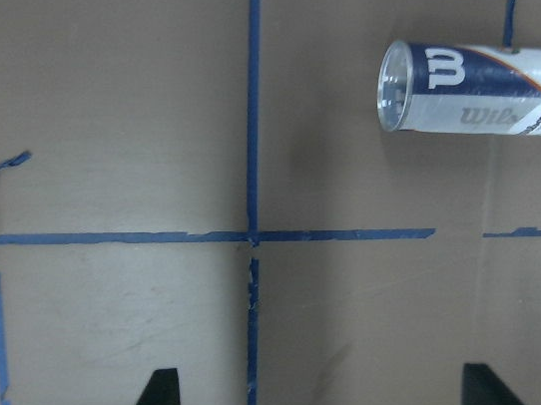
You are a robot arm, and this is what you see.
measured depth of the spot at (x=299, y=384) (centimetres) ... 48
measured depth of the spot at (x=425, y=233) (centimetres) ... 47
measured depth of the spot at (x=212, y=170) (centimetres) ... 44
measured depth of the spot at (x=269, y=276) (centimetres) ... 46
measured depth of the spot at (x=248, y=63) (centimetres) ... 43
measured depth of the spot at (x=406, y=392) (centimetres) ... 49
